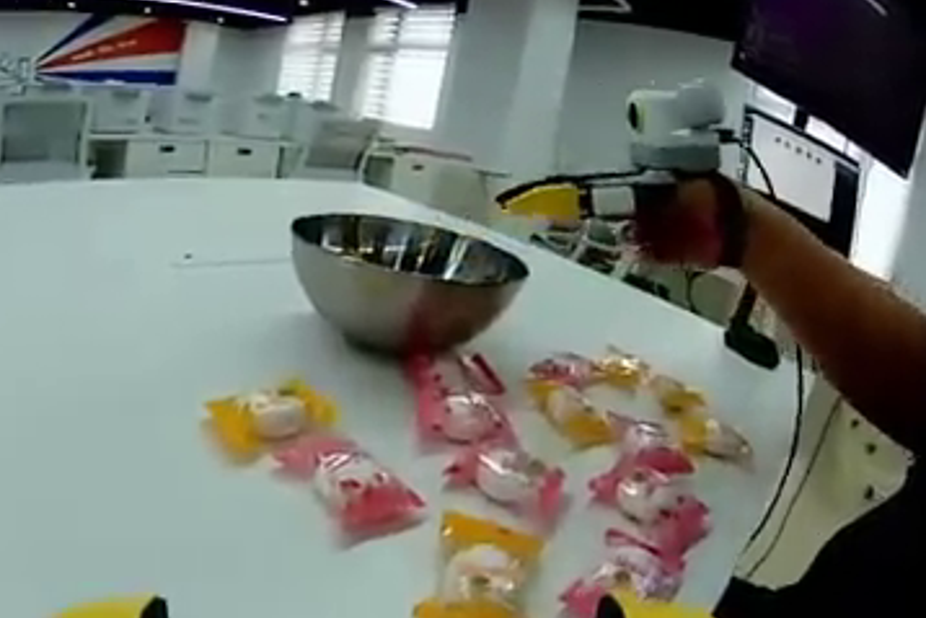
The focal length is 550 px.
Not the length, the width: how wide is the pink packet at [363, 495]? Give it in cm. Number only.
Answer: 3.5
The yellow packet at [490, 559] — depth? Give it in cm. Number only.
Answer: 22.3
The steel bowl or the pink packet at [363, 495]: which one is farther away from the camera?
Answer: steel bowl
